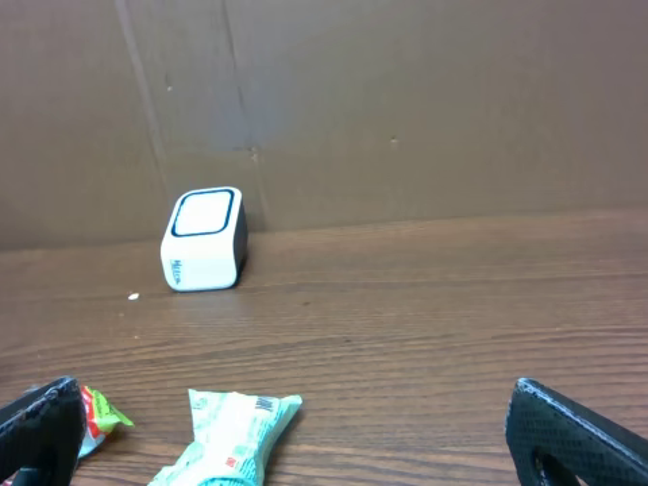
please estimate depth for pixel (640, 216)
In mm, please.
~563 millimetres
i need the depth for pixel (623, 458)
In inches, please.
~2.6 inches
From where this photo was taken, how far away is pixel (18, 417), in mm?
~71 millimetres
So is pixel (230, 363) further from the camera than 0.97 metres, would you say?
no
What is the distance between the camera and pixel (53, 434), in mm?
~80 millimetres
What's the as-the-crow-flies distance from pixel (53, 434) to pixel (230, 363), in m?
~0.325 metres
